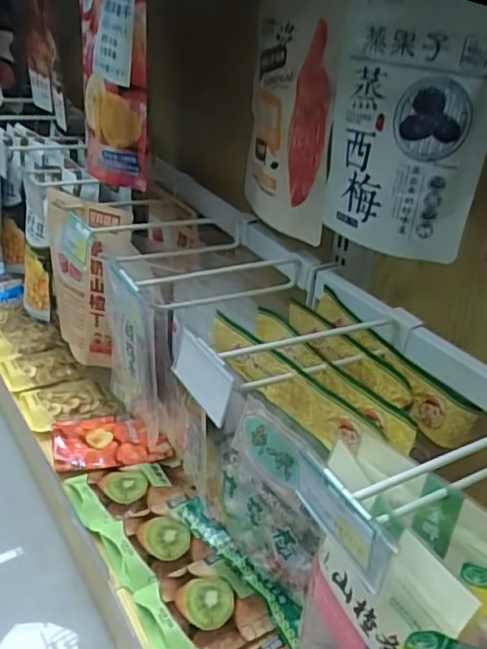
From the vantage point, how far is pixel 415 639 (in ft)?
1.024

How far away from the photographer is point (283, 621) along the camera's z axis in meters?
0.590

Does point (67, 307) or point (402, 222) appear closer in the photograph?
point (402, 222)

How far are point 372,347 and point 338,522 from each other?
25.1 centimetres

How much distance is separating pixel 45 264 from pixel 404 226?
59.2 cm

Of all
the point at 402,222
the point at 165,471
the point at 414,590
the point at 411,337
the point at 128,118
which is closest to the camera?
the point at 414,590

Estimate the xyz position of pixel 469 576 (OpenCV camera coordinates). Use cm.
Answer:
(13.2, 14.7, 35.3)

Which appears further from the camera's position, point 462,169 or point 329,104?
point 329,104

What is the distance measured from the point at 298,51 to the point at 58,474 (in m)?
0.614

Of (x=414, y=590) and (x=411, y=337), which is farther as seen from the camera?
(x=411, y=337)

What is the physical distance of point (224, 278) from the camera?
2.220 feet

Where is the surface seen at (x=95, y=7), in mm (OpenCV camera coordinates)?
(-145, -311, 588)

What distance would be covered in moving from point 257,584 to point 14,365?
0.586m

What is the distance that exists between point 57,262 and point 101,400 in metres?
0.233

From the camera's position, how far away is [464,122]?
0.445 metres

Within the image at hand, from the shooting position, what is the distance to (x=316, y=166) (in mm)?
567

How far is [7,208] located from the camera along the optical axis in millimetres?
1018

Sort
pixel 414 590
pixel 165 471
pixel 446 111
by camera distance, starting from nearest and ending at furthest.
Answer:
pixel 414 590 → pixel 446 111 → pixel 165 471

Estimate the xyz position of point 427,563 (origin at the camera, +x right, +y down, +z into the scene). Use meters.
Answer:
(0.109, 0.141, 0.358)

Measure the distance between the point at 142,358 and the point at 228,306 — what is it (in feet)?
0.406

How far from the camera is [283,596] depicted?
1.968ft

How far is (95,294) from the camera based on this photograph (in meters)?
0.819

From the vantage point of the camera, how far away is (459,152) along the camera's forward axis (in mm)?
457
